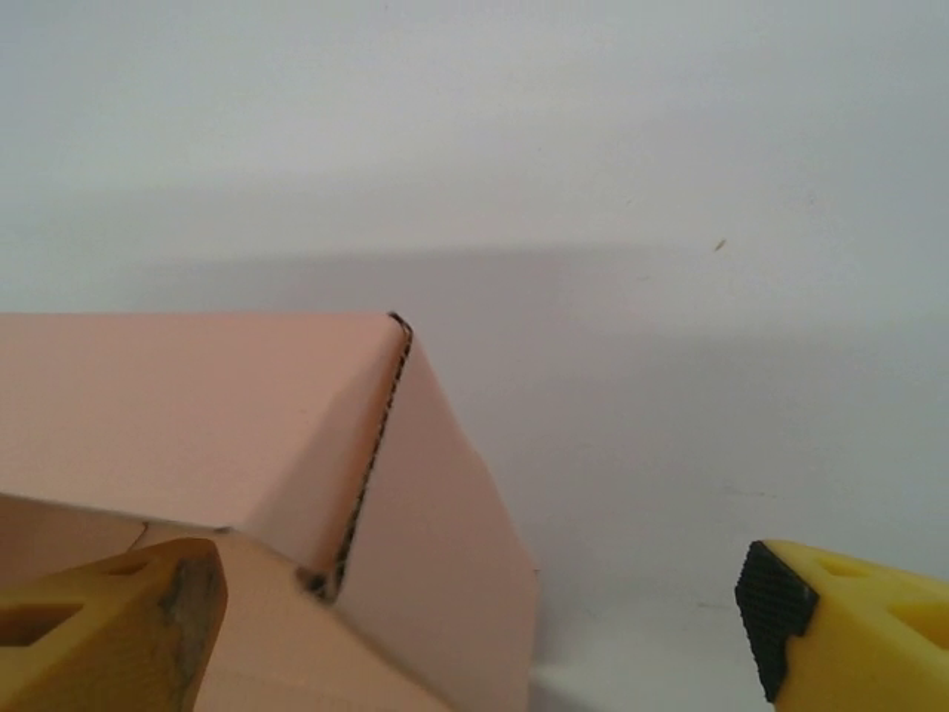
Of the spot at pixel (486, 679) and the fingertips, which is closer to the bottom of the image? the spot at pixel (486, 679)
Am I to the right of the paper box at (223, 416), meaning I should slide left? yes
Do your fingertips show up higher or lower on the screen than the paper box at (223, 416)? lower
